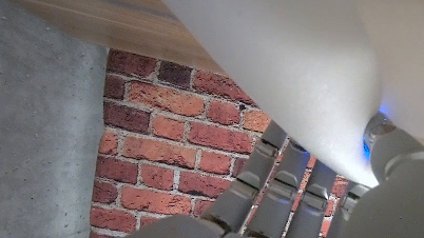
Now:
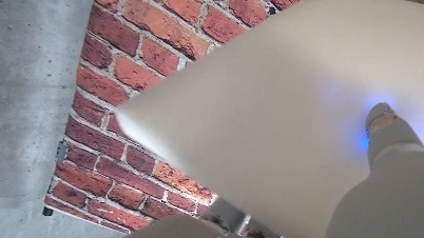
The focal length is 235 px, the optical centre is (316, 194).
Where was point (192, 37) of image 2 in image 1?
[181, 150]
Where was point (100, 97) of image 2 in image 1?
[112, 228]
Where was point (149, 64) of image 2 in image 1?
[149, 185]
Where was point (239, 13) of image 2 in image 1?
[216, 118]
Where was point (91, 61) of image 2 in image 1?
[101, 201]
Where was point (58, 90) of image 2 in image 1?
[75, 235]
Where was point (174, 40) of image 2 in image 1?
[167, 158]
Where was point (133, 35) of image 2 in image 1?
[132, 167]
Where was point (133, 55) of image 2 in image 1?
[135, 183]
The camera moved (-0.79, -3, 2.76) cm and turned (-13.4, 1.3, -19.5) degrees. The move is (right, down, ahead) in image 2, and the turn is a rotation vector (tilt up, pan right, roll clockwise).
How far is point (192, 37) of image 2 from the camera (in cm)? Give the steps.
Same point in image 1: (181, 150)
Lens distortion: small, but non-square pixels can throw off triangulation
Depth by eye ≈ 58.8 cm
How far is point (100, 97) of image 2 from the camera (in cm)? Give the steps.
Same point in image 1: (112, 228)
Lens distortion: small, but non-square pixels can throw off triangulation
Depth by eye ≈ 62.1 cm
